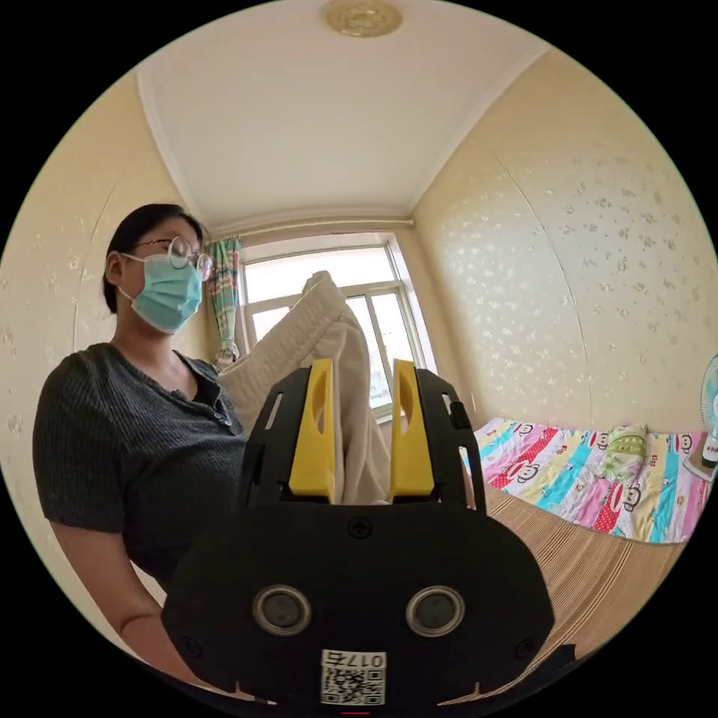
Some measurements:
the spot at [310, 482] distance from lens (meters): 0.06
the spot at [267, 444] distance to camera (meters): 0.07
Euclidean the spot at [323, 479]–the spot at [443, 456] (meters): 0.04
distance camera to the spot at [323, 479] (meters): 0.06
the spot at [288, 480] depth from viewpoint (meters): 0.06
the spot at [315, 484] camera range (meters): 0.06
range to the spot at [289, 460] (meters): 0.07
